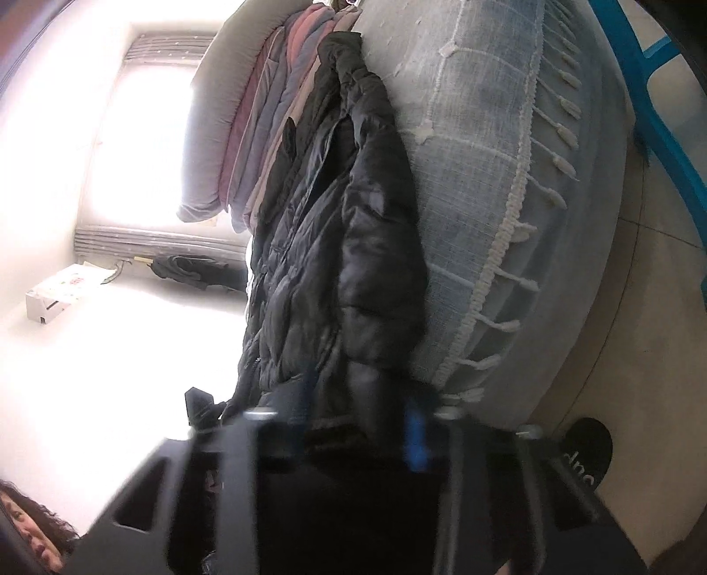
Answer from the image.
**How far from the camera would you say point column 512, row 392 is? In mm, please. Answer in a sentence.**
It's roughly 163 mm from the lens.

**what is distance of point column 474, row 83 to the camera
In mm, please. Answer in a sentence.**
Point column 474, row 83 sits about 107 mm away.

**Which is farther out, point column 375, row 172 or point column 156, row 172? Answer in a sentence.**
I think point column 156, row 172.

